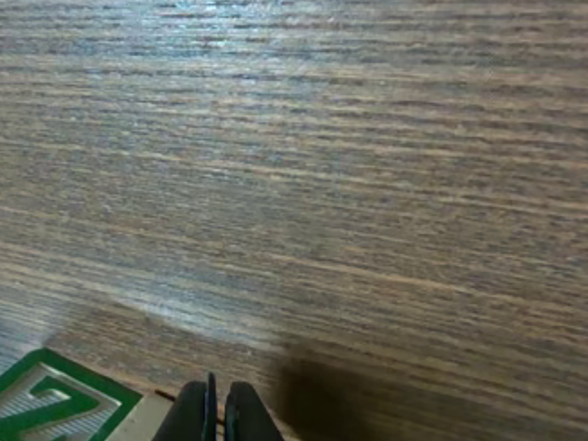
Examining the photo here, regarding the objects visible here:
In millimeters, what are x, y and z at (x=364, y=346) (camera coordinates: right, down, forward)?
(11, 20, 98)

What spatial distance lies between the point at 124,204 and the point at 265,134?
0.106ft

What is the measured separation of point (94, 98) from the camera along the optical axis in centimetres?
9.8

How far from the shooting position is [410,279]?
91 mm

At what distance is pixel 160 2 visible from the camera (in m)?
0.087

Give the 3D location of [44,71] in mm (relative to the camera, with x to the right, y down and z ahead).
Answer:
(-45, -27, 100)

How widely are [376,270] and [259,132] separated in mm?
28

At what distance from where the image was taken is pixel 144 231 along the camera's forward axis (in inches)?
4.14

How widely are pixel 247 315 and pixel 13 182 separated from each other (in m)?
0.055

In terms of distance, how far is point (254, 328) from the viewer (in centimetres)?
10.5

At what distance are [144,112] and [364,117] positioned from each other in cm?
3.7

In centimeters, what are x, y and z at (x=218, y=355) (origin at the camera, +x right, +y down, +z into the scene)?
(-1.4, 2.5, 11.0)

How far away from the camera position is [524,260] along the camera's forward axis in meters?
0.084

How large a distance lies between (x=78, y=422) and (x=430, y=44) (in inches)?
3.67

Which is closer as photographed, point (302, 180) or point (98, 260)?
point (302, 180)

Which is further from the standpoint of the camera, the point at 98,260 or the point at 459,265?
the point at 98,260

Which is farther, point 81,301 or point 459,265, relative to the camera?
point 81,301

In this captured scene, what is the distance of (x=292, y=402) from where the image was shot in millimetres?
108

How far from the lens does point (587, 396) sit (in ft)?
0.290

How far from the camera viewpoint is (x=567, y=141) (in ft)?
0.250
